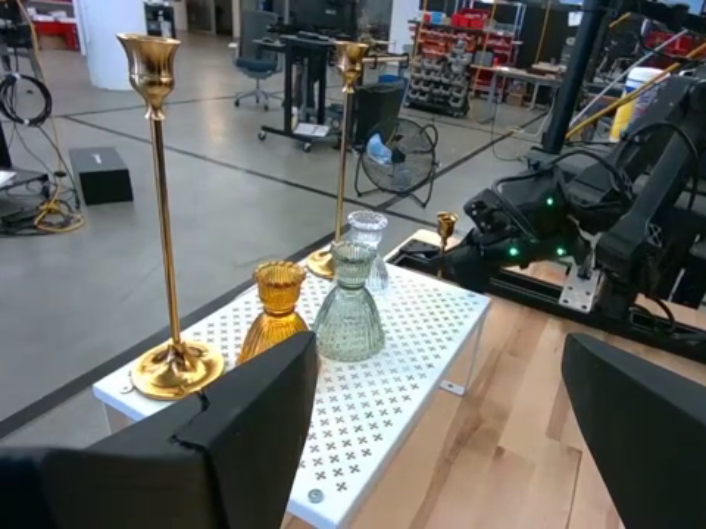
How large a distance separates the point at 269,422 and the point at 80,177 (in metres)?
3.236

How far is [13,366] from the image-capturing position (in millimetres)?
1748

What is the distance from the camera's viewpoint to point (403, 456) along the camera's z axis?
513 mm

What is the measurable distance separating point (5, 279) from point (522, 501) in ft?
7.948

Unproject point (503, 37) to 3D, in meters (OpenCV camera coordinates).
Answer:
(1.495, -2.250, 4.586)

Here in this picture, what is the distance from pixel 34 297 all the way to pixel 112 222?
753 mm

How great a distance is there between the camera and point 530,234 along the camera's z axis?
1.838 feet

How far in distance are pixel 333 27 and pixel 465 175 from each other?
1671 millimetres

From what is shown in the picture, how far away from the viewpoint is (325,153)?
402.6 cm

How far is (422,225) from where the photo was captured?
9.639 feet

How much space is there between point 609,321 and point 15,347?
1.975m

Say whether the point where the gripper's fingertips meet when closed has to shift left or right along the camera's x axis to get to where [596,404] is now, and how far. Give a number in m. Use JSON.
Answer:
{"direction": "right", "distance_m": 0.026}

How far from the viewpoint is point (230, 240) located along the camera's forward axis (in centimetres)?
262.9

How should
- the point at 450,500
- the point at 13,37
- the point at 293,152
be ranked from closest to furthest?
the point at 450,500
the point at 13,37
the point at 293,152

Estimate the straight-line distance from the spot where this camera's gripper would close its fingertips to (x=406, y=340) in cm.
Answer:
35.5

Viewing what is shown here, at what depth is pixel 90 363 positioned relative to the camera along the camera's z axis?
1.770 m

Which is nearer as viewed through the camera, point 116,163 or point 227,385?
point 227,385

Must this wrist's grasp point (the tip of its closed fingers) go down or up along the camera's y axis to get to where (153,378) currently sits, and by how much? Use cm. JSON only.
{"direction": "down", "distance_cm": 6.2}

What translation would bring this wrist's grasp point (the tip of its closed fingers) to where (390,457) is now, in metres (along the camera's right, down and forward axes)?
(0.007, 0.121, 0.237)

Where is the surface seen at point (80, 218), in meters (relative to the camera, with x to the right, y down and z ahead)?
(-1.493, -0.255, 2.771)

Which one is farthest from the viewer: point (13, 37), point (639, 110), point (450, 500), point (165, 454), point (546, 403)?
point (13, 37)

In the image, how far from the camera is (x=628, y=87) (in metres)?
1.218

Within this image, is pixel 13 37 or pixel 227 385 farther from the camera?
pixel 13 37

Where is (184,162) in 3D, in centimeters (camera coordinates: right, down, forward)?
(-122.6, -75.1, 364.0)

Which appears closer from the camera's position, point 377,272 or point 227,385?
point 227,385

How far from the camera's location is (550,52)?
465.8cm

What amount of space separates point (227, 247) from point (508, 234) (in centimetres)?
215.4
